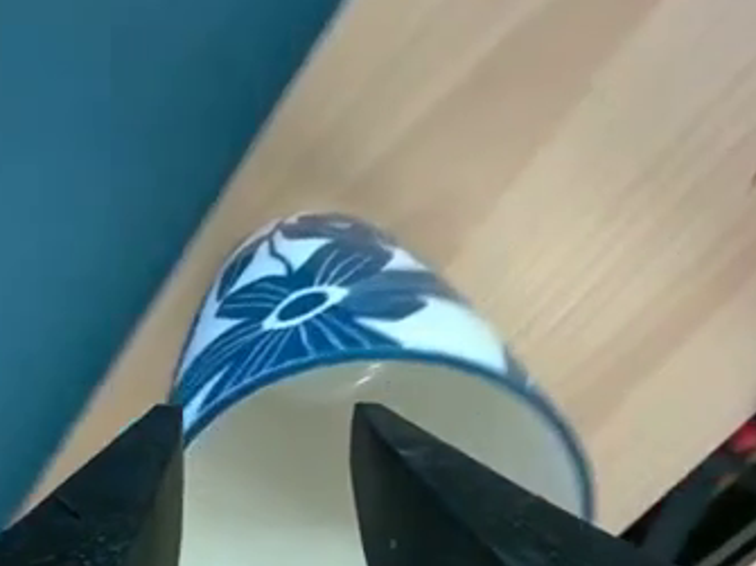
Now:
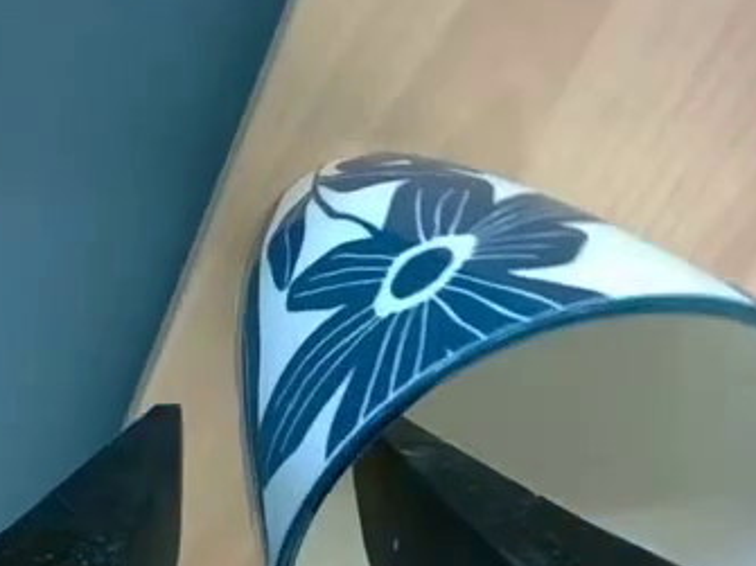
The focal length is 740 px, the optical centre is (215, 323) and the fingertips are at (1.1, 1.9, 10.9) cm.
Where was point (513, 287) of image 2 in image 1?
[349, 328]
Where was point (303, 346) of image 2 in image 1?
[214, 341]
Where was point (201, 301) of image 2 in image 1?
[170, 311]
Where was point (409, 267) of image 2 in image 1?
[296, 301]
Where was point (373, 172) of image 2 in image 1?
[317, 228]
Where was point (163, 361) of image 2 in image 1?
[130, 355]
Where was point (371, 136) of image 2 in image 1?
[335, 199]
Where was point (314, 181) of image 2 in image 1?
[276, 226]
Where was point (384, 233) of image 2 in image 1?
[295, 274]
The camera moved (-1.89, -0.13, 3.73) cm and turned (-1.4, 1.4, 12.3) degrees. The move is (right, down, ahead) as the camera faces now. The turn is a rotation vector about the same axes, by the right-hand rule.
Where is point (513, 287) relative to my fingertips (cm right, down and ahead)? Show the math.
Match in image 1: (349, 328)
Lens distortion: small
Corrected for the turn = (349, 328) rotated by (1.4, -1.4, -12.3) degrees = (327, 283)
Parallax in x = 327 - 513 = -186 px
Pixels from centre = 327 - 215 = 112 px
Depth = (focal length * move right - pixels from centre * move ahead) / parallax = (740 * (-1.89) - 112 * 3.73) / (-186) = (-1398.6 - 417.76) / (-186) = -1816.36 / (-186) = 9.8 cm
Right of the camera = (x - centre x) * depth / focal length = (513 - 215) * 9.8 / 740 = 3.9 cm
Down from the camera = (y - centre y) * depth / focal length = (287 - 323) * 9.8 / 740 = -0.5 cm
Offset = (right, down, depth) - fingertips = (3.9, -0.5, 9.8) - (1.1, 1.9, 10.9) = (2.8, -2.4, -1.1) cm
Between the fingers? no
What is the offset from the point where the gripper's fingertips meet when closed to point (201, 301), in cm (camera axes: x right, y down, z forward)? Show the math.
Match in image 1: (170, 311)
Lens distortion: small
Corrected for the turn = (170, 311) rotated by (1.4, -1.4, -12.3) degrees = (148, 305)
Parallax in x = 148 - 201 = -53 px
Pixels from centre = 148 - 215 = -67 px
Depth = (focal length * move right - pixels from centre * move ahead) / parallax = (740 * (-1.89) - (-67) * 3.73) / (-53) = (-1398.6 - (-249.91)) / (-53) = -1148.69 / (-53) = 21.7 cm
Right of the camera = (x - centre x) * depth / focal length = (201 - 215) * 21.7 / 740 = -0.4 cm
Down from the camera = (y - centre y) * depth / focal length = (301 - 323) * 21.7 / 740 = -0.6 cm
Offset = (right, down, depth) - fingertips = (-0.4, -0.6, 21.7) - (1.1, 1.9, 10.9) = (-1.5, -2.5, 10.8) cm
Between the fingers? no
